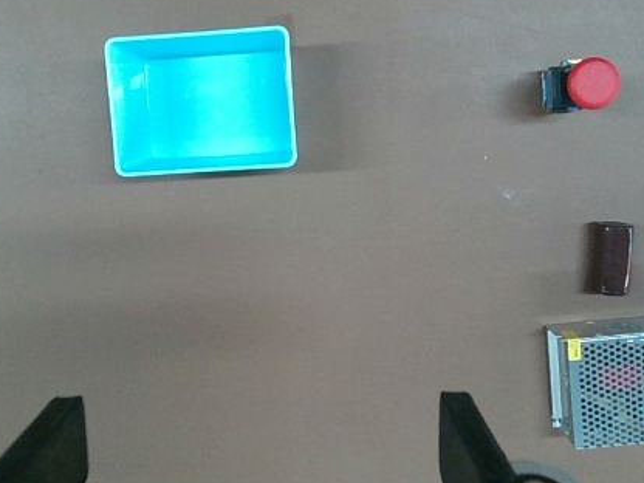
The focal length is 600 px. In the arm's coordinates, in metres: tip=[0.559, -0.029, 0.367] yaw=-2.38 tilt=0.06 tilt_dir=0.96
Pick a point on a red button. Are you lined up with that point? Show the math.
Red button: at (593, 82)
Going straight down, the gripper lands at: (317, 208)
Offset right in the image ~ 0.212 m
Offset up in the image ~ 0.102 m
Image right, in the arm's axes = (cos(yaw), sin(yaw)) = (cos(-2.38), sin(-2.38)) = (-0.724, -0.690)
Image up, in the arm's axes = (-sin(yaw), cos(yaw)) = (0.690, -0.724)
Move = offset right * image right + offset up * image up = 0.212 * (-0.724, -0.690) + 0.102 * (0.690, -0.724) = (-0.083, -0.220) m
Goal = tip + move = (0.559, -0.029) + (-0.083, -0.220) = (0.476, -0.249) m
Length of the move = sqrt((-0.083)**2 + (-0.220)**2) = 0.235 m
Lined up (within 0.02 m)? 0.235 >= 0.02, so no
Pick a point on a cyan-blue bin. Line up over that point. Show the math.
Cyan-blue bin: at (205, 99)
Going straight down, the gripper lands at: (317, 208)
Offset right in the image ~ -0.099 m
Offset up in the image ~ 0.099 m
Image right, in the arm's axes = (cos(yaw), sin(yaw)) = (cos(-2.38), sin(-2.38)) = (-0.724, -0.690)
Image up, in the arm's axes = (-sin(yaw), cos(yaw)) = (0.690, -0.724)
Move = offset right * image right + offset up * image up = -0.099 * (-0.724, -0.690) + 0.099 * (0.690, -0.724) = (0.140, -0.003) m
Goal = tip + move = (0.559, -0.029) + (0.140, -0.003) = (0.699, -0.032) m
Length of the move = sqrt(0.140**2 + (-0.003)**2) = 0.140 m
Lined up to begin with (within 0.02 m)? 0.140 >= 0.02, so no
